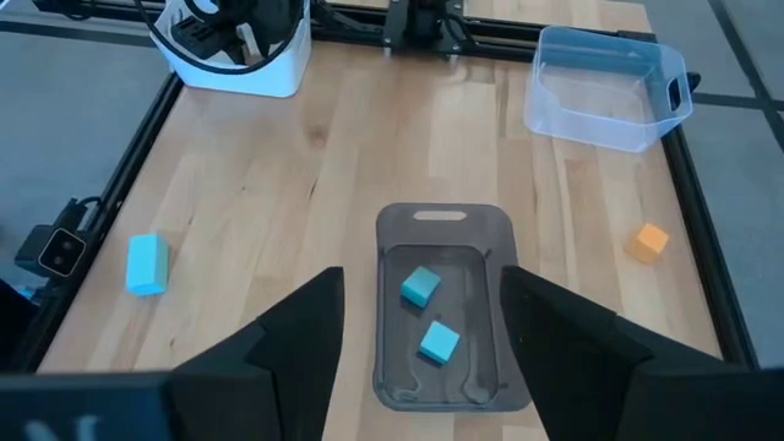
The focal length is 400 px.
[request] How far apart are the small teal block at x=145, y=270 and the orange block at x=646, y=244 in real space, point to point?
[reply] It's about 57.3 centimeters.
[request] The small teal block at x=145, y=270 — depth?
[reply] About 43.0 centimeters from the camera.
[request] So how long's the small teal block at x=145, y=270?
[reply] It measures roughly 6.7 centimeters.
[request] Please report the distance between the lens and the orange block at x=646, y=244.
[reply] I'd estimate 46.5 centimeters.
